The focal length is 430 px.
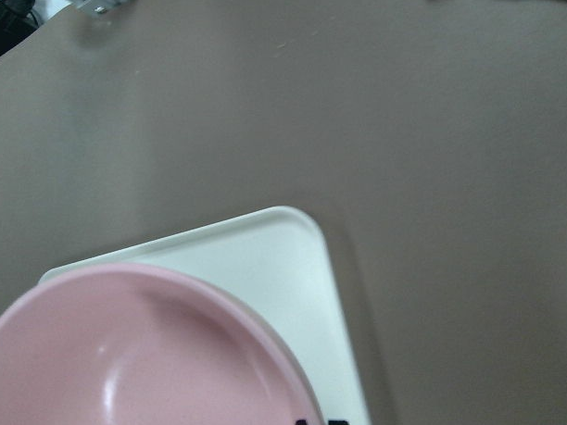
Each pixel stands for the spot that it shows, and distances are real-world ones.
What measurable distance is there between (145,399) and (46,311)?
0.06 m

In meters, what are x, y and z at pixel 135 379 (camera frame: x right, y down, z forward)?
(-0.066, 0.075, 0.193)

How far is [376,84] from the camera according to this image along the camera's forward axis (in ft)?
0.98

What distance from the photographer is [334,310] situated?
30.4 centimetres

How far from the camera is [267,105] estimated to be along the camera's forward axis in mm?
334

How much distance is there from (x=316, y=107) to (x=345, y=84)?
2.6cm

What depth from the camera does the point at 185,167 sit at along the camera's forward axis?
365 millimetres

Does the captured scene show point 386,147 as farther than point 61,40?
No

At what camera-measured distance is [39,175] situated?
1.460ft

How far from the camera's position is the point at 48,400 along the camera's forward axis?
19.0 cm

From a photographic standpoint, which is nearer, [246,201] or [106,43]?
[246,201]

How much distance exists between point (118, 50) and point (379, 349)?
35.0cm

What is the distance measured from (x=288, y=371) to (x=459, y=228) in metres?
0.16

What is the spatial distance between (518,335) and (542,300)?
0.083 feet

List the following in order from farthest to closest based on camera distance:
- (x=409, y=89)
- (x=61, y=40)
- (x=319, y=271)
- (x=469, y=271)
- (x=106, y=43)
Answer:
(x=61, y=40)
(x=106, y=43)
(x=319, y=271)
(x=409, y=89)
(x=469, y=271)

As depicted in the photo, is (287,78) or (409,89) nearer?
(409,89)

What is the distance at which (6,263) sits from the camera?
46.2 cm

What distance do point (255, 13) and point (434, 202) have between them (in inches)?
8.06

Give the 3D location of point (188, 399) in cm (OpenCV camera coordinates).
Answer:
(-4.1, 8.1, 18.6)

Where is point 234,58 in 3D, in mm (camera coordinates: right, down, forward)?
(-40, -125, 349)

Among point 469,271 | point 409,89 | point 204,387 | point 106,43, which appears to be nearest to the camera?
point 204,387

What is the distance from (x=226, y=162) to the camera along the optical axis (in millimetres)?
348

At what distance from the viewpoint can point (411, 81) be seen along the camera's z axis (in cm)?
28.8
